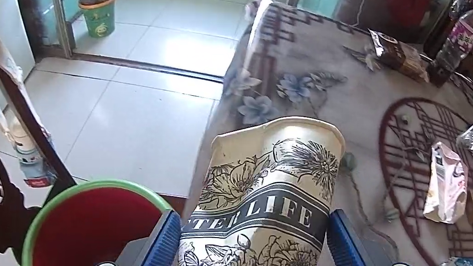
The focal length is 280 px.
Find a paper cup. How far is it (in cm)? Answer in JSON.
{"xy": [268, 213], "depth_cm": 10.0}
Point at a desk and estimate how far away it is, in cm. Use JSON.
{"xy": [268, 94], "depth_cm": 42.5}
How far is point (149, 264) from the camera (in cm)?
8.1
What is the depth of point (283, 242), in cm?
9.6
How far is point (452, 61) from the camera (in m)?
0.532
